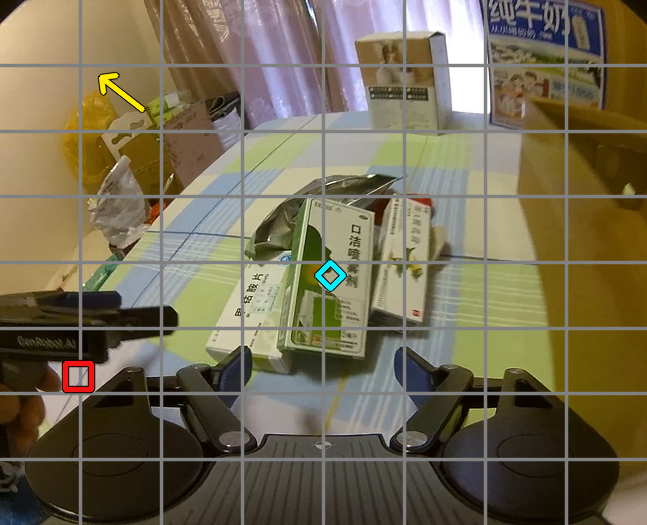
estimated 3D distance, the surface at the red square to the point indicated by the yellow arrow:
1747 millimetres
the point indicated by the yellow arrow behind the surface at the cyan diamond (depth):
848 millimetres
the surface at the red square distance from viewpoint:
258 millimetres
